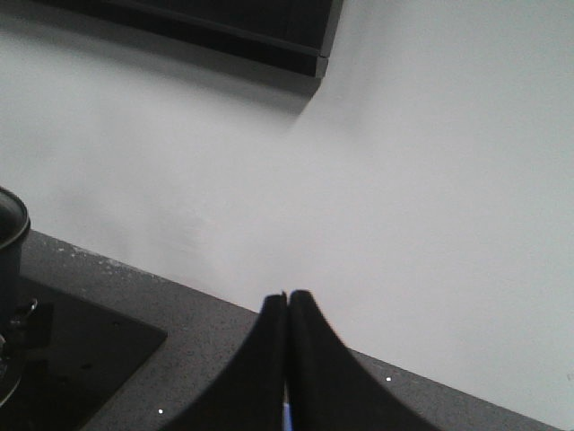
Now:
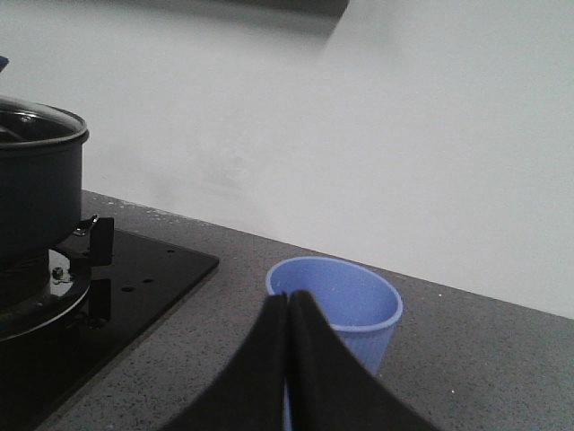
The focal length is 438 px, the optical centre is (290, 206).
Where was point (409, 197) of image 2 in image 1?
[367, 279]
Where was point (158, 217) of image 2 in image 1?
[110, 270]
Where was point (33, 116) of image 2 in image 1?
out of view
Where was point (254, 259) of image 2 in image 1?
[205, 331]
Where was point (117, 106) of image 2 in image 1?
[75, 151]
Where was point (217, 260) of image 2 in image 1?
[165, 334]
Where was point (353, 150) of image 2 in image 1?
[315, 226]
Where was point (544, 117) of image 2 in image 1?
[503, 221]
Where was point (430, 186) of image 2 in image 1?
[387, 271]
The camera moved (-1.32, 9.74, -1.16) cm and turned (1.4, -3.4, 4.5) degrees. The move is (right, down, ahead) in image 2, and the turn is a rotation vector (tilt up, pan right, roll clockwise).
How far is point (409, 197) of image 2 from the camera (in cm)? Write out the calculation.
Match in image 1: (367, 279)
Lens distortion: small
Corrected for the turn = (367, 279) rotated by (-1.4, 3.4, -4.5) degrees = (401, 284)
Parallax in y = 284 - 197 = 87 px
Pixels from centre = 284 - 206 = 78 px
Depth = (focal length * move down - pixels from centre * move ahead) / parallax = (438 * 9.74 - 78 * (-1.16)) / 87 = (4266.12 - (-90.48)) / 87 = 4356.6 / 87 = 50.1 cm
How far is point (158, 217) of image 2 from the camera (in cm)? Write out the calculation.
Match in image 1: (110, 270)
Lens distortion: small
Corrected for the turn = (110, 270) rotated by (-1.4, 3.4, -4.5) degrees = (145, 292)
Parallax in y = 292 - 217 = 75 px
Pixels from centre = 292 - 206 = 86 px
Depth = (focal length * move down - pixels from centre * move ahead) / parallax = (438 * 9.74 - 86 * (-1.16)) / 75 = (4266.12 - (-99.76)) / 75 = 4365.88 / 75 = 58.2 cm
